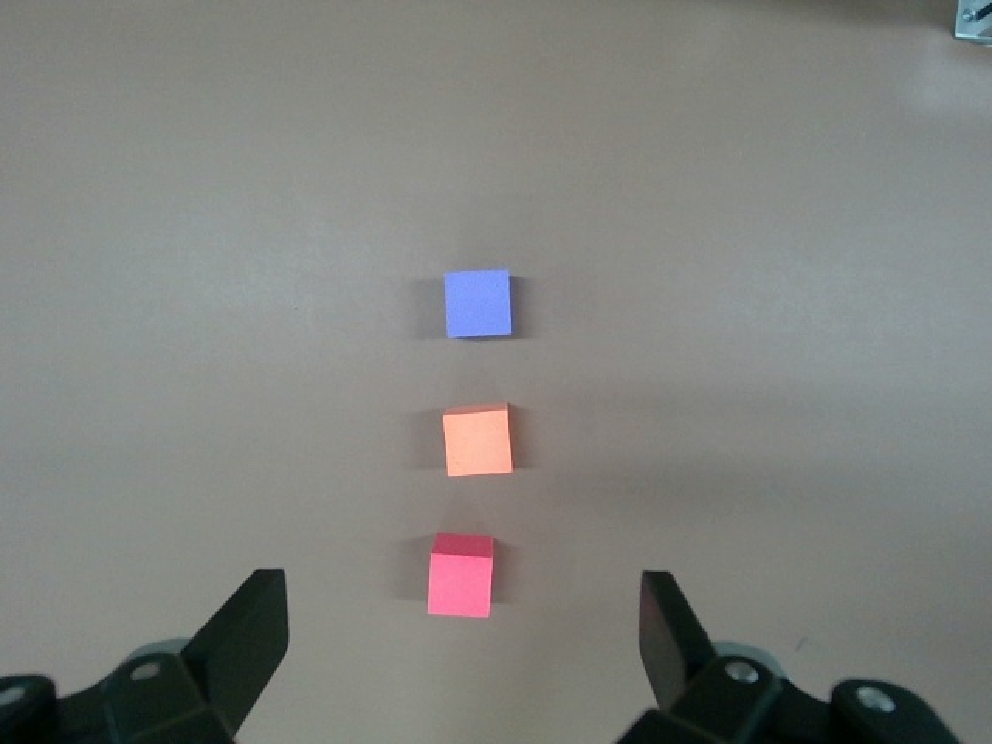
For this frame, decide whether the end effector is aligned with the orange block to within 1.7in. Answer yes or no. Yes
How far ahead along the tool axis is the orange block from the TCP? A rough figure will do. Around 16in
